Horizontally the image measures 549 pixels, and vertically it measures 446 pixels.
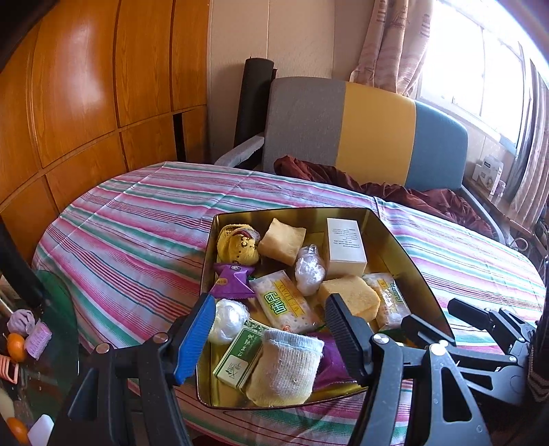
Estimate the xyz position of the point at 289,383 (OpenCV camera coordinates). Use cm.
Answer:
(1.6, 11.6, 14.0)

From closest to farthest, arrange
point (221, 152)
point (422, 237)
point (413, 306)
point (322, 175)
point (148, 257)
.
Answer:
point (413, 306) < point (148, 257) < point (422, 237) < point (322, 175) < point (221, 152)

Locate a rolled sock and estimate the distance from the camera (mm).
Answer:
(285,367), 149 mm

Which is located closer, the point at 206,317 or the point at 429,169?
the point at 206,317

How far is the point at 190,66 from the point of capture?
0.873 metres

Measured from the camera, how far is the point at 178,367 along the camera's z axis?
0.207ft

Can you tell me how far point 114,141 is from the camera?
623 mm

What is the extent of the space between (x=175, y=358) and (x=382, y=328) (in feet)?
0.740

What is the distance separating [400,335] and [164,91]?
1261 mm

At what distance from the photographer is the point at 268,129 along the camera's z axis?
3.203ft

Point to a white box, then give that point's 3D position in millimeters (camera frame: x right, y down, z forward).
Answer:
(345,249), at (98, 13, 263)

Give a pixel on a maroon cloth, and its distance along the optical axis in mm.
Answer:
(395, 189), 503 mm

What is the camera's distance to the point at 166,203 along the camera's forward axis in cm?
45.3

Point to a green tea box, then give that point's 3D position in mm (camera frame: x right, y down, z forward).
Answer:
(237,357), at (-30, 109, 172)

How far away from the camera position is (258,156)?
1.039 m

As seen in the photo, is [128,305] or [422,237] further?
[422,237]

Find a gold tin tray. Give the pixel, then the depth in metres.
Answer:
[392, 257], 0.290 metres

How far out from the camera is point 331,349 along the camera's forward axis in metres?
0.175

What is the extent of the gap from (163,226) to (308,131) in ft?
2.748

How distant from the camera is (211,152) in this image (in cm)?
139.7

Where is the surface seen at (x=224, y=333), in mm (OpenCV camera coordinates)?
(-44, 91, 185)

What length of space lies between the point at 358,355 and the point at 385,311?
0.614 feet

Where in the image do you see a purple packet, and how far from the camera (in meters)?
(233, 280), 0.246 meters
